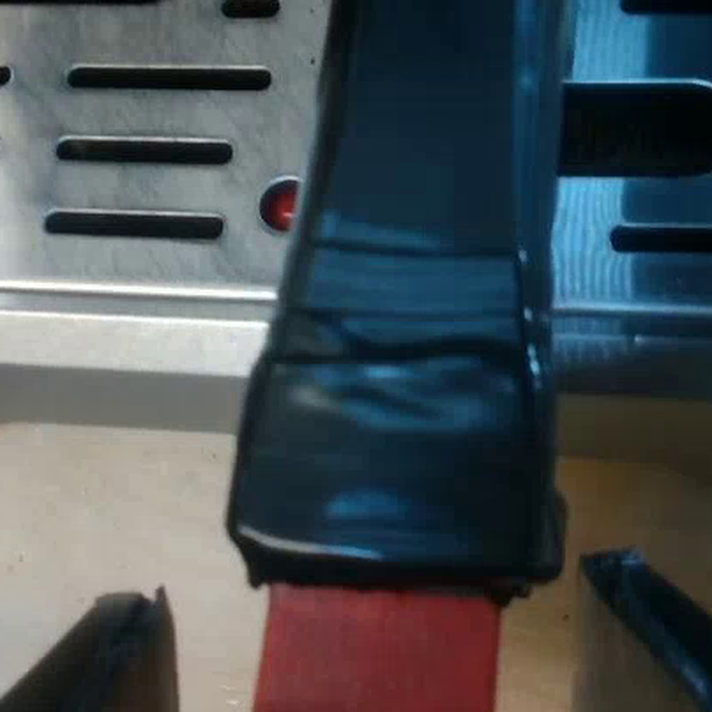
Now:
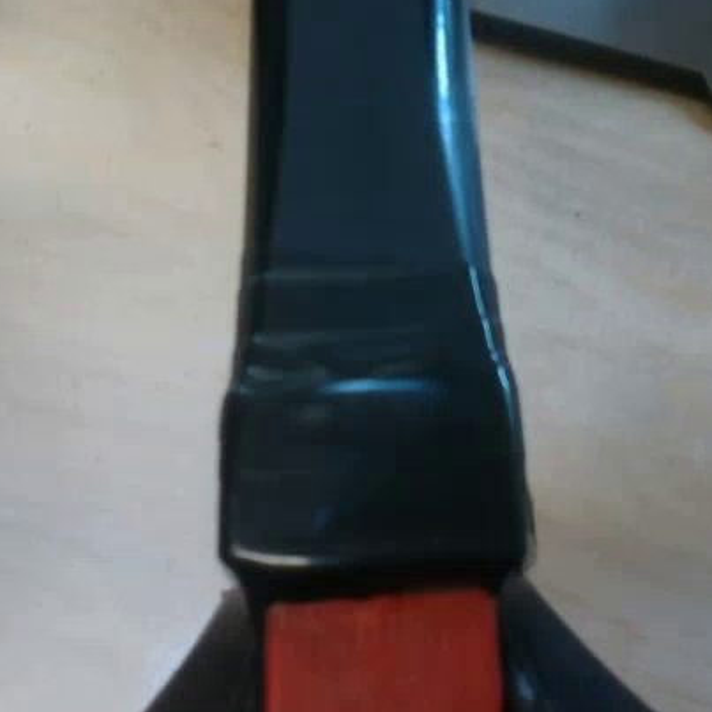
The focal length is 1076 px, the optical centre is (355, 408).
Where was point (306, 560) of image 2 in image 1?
moved
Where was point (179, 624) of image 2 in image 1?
out of view
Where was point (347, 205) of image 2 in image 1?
moved
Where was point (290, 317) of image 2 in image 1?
moved
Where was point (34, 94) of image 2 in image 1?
out of view
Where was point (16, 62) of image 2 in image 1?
out of view
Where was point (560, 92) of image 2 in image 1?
hidden
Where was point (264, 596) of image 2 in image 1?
on the gripper
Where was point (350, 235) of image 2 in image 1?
moved
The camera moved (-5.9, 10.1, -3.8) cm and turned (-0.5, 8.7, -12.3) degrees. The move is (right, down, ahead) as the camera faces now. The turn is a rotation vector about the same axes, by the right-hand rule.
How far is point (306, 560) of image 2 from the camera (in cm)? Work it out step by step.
Match in image 1: it moved, so can't triangulate
Estimated depth ≈ 8.6 cm
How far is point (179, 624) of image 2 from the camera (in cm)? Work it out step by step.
Match in image 1: out of view, so can't triangulate
Estimated depth ≈ 25.5 cm
